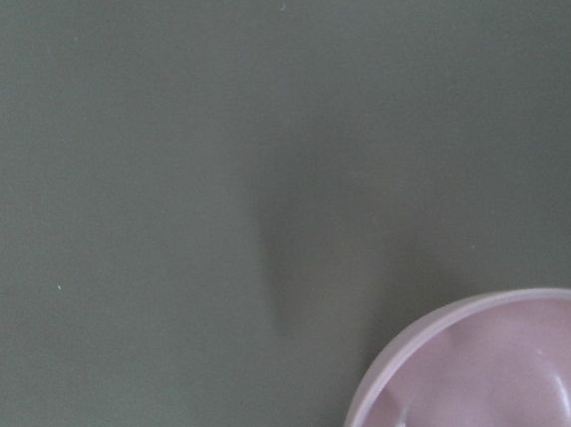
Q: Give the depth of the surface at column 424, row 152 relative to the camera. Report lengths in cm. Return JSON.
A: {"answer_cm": 19.7}
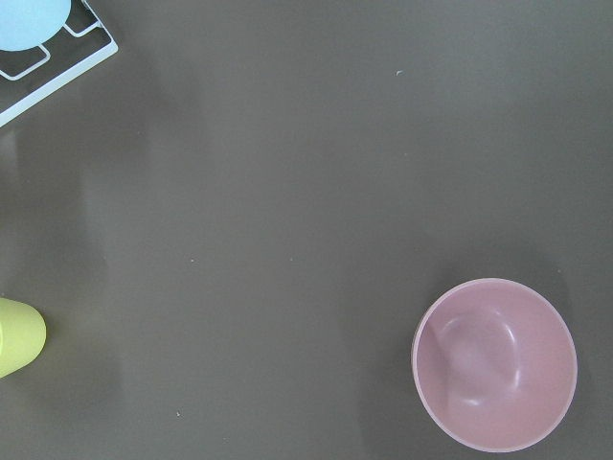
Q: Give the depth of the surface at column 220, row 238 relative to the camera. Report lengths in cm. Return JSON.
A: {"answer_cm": 40.4}
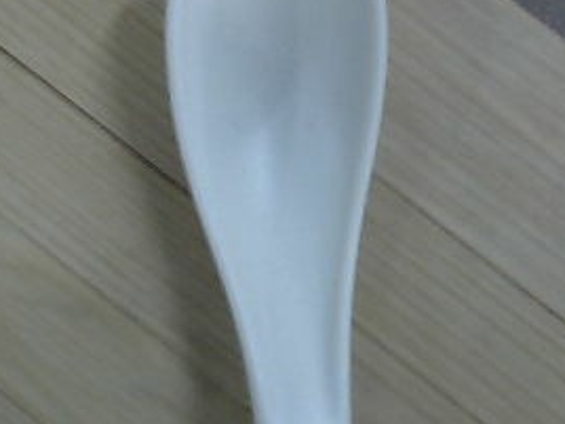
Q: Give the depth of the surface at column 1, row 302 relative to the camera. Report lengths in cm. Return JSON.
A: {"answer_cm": 16.4}
